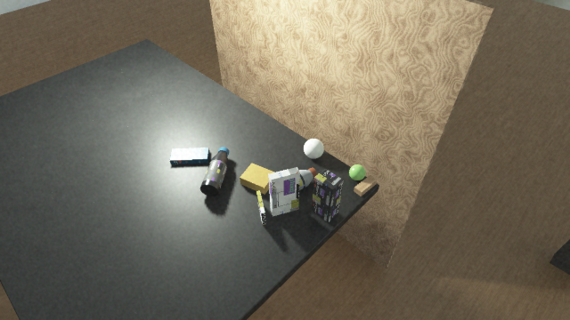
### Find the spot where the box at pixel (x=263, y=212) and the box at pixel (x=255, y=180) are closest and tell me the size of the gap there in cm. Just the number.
2.7

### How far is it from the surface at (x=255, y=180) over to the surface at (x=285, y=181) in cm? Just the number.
14.9

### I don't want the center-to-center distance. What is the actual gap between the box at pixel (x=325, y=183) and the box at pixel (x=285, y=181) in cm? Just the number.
3.2

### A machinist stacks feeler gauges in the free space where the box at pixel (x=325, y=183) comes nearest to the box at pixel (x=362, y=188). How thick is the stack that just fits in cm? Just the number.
8.2

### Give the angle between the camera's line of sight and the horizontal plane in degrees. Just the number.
46

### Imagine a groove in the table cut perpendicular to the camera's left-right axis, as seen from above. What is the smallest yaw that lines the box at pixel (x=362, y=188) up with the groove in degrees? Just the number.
48

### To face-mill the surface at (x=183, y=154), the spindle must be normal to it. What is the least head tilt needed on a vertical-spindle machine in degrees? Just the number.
0

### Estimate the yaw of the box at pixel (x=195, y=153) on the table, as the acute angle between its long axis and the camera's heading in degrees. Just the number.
87

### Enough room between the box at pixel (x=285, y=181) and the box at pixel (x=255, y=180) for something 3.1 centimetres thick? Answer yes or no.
Yes

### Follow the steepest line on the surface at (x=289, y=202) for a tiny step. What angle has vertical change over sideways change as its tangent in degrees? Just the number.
90

